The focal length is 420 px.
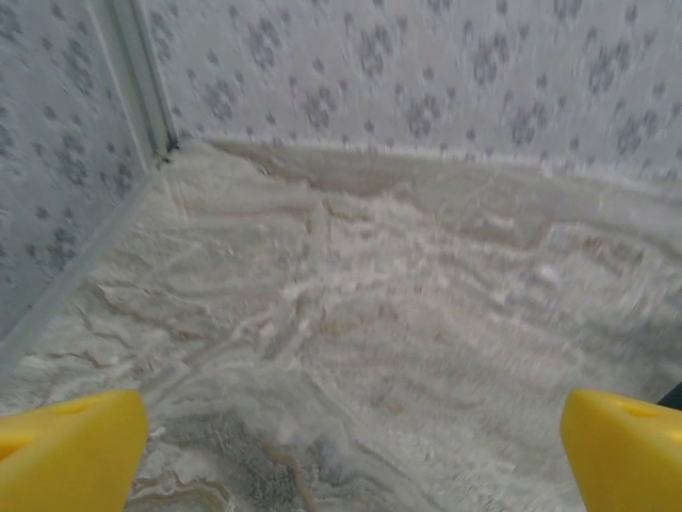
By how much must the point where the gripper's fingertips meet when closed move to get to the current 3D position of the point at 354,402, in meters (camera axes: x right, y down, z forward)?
(0.004, 0.054, 0.162)

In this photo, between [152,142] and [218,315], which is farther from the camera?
[152,142]

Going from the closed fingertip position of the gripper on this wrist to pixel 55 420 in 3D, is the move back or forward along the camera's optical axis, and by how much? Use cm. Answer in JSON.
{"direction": "back", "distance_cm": 1.8}

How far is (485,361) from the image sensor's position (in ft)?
0.912

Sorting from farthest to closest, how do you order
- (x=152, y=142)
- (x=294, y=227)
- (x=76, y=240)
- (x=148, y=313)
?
(x=152, y=142) → (x=76, y=240) → (x=294, y=227) → (x=148, y=313)

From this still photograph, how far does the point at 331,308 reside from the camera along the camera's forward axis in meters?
0.307

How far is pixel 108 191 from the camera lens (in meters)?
0.448

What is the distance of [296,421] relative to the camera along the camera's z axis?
245mm

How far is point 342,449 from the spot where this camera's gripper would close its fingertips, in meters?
0.159

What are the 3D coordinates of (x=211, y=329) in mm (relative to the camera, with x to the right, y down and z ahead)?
(-94, 50, 291)

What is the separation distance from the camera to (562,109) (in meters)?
0.443

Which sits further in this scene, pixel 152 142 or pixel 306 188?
pixel 152 142

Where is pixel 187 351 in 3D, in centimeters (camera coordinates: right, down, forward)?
(-10.6, 6.3, 27.7)

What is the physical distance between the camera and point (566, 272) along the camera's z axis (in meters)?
0.341

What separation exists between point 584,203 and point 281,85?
1.117 feet

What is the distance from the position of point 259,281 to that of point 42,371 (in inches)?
5.94

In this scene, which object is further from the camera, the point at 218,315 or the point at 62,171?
the point at 62,171

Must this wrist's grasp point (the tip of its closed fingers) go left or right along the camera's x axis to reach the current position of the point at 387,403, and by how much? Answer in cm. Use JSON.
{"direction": "right", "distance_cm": 2.4}

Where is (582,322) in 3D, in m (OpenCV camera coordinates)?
(0.172, 0.048, 0.303)

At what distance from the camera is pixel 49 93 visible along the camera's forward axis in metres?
0.357

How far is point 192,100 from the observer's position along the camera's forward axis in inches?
19.16

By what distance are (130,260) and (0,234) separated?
99mm

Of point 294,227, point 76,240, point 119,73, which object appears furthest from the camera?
point 119,73

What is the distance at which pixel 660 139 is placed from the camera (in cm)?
45.1

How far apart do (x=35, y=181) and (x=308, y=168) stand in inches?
9.62

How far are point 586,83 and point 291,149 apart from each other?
316mm

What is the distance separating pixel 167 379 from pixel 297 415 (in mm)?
87
